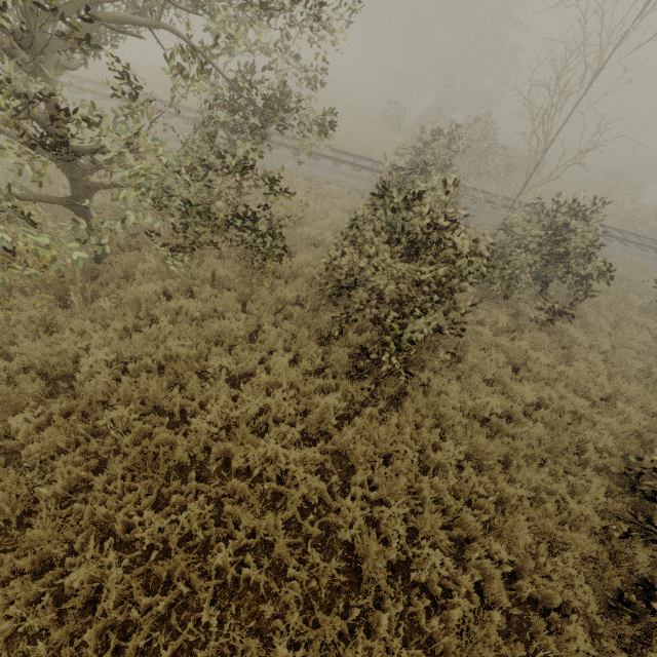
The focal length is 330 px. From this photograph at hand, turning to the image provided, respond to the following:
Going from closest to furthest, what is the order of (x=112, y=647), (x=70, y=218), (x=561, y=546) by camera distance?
(x=112, y=647) → (x=561, y=546) → (x=70, y=218)

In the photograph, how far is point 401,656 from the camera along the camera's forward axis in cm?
390

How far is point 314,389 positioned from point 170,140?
13376 millimetres

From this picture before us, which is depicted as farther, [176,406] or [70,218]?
[70,218]

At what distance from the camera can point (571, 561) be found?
5.10 metres

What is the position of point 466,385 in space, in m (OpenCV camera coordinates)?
(3.16, 1.30, 7.51)

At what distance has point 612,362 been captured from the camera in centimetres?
959

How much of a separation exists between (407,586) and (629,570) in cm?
366

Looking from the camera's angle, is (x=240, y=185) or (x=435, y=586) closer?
(x=435, y=586)

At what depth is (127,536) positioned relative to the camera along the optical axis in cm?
416

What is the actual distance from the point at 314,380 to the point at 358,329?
2040mm

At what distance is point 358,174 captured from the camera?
50.8ft

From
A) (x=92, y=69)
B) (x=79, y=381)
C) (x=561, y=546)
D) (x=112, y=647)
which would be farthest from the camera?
(x=92, y=69)

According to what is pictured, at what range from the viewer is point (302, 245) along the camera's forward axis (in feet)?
34.0

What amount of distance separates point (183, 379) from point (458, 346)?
22.1 feet

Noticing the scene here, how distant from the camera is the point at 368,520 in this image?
16.9ft

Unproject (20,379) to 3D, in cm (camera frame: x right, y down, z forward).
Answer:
(-483, 80, 515)

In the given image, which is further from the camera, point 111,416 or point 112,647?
point 111,416

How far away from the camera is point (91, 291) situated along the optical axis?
6.93 metres

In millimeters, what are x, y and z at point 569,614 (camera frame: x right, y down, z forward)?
(3544, 4209, 4836)

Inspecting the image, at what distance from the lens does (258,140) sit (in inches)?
277
